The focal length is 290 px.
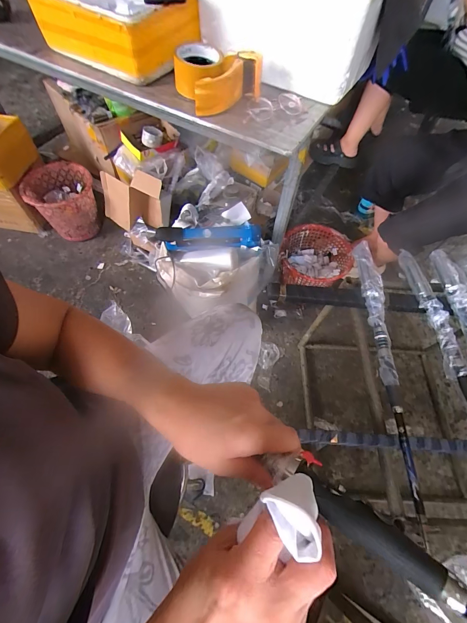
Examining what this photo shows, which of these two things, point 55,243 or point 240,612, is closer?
point 240,612

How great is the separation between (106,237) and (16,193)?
369mm

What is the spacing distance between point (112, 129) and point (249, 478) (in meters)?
1.336

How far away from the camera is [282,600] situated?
17.6 cm

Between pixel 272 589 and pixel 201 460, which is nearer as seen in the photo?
pixel 272 589

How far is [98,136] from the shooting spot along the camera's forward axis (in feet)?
3.785

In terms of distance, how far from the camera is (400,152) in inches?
48.05

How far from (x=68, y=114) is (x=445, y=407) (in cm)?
190.6

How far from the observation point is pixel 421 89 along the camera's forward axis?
1.412 metres

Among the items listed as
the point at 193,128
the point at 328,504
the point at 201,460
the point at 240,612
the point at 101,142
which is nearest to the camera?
the point at 240,612

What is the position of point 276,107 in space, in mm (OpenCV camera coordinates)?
(80, -384, 536)

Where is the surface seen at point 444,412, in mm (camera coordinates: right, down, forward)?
(791, 377, 1067)

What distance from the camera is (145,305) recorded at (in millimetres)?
1283

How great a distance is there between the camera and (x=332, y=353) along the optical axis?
1.145 m

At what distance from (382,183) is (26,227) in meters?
1.677

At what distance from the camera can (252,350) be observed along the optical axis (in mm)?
564

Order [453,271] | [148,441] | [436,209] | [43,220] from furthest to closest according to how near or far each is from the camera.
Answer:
[43,220] → [436,209] → [453,271] → [148,441]

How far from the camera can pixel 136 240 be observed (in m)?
1.259

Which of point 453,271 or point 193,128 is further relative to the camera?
point 453,271

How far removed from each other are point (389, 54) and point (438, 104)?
123.9 centimetres

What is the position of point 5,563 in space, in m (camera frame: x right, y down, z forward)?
(-0.148, 0.163, 0.185)

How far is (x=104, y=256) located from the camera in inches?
51.84

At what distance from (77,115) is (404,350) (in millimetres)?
1617
